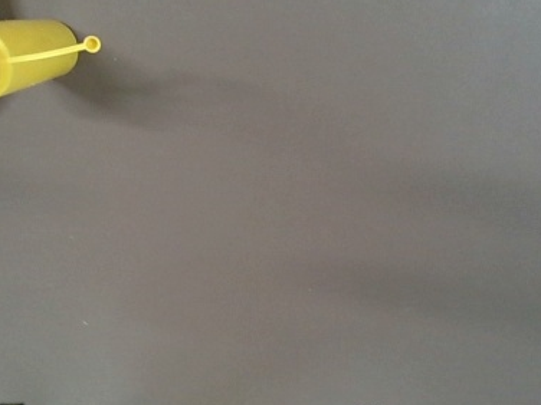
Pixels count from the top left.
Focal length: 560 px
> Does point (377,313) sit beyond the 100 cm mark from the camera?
nope
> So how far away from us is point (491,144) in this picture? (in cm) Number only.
50.1
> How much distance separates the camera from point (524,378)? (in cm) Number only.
58.5
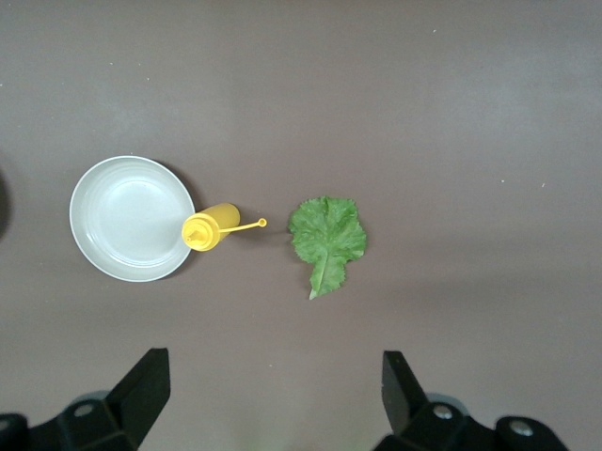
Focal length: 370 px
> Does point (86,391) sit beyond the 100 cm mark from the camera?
nope
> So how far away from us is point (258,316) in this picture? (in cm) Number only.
61.3
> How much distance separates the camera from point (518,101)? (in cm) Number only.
54.7
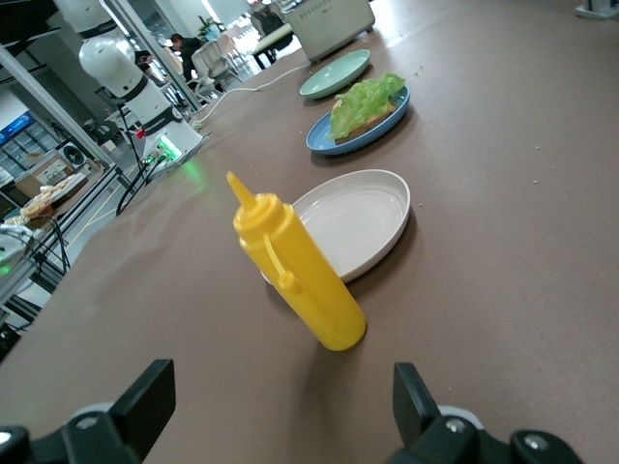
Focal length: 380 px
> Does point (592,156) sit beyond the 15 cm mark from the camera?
yep
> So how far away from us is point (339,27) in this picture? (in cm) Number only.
120.5
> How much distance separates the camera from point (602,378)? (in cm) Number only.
22.0
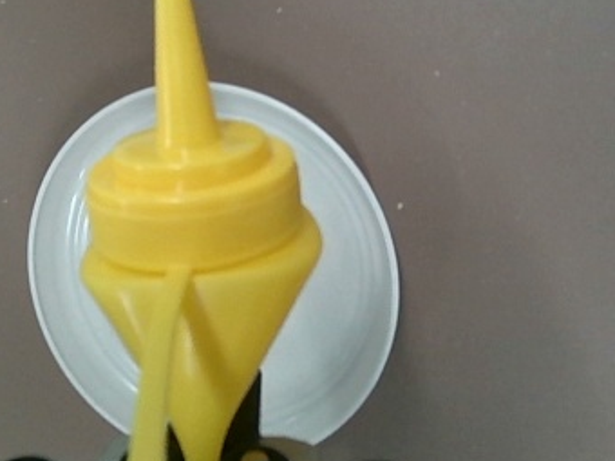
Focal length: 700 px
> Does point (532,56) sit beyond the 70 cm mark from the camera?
nope
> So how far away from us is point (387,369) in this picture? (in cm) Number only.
36.9
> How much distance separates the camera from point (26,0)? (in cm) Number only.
37.5
